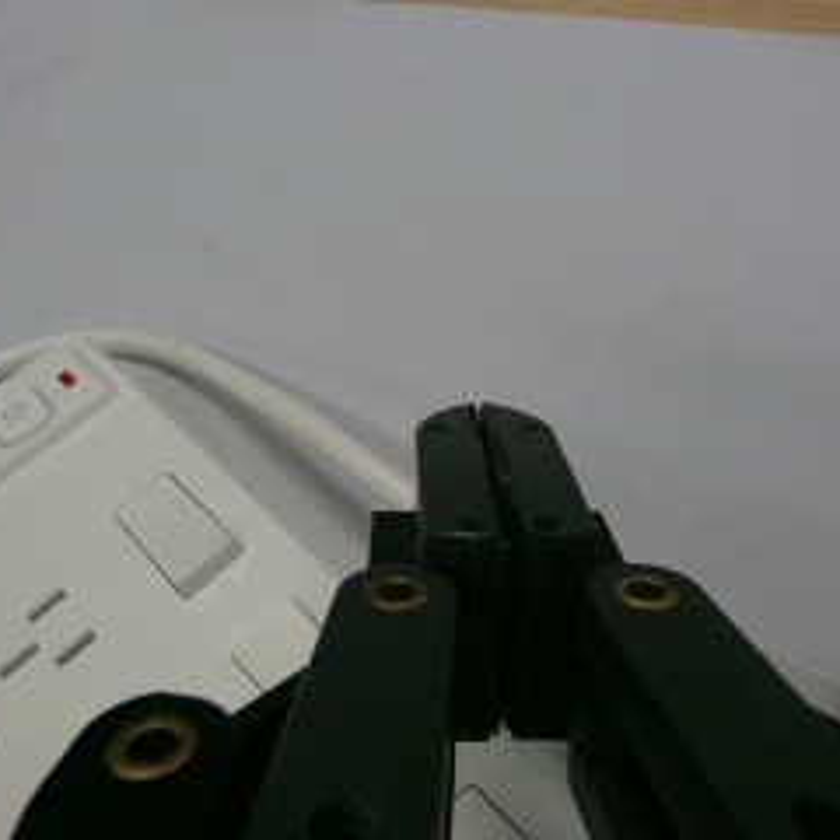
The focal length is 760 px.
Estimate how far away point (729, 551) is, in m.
0.15
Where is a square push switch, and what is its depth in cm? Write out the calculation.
Pixel: (183, 540)
Edges: (152, 556), (205, 510)
Size in pixels = sqrt((205 - 152)^2 + (556 - 510)^2) = 70 px
Physical size ≈ 1.3 cm
Depth = focal length * physical size / size in pixels = 760 * 1.3 / 70 = 14.1 cm
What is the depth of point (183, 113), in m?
0.32
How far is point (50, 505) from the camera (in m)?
0.16
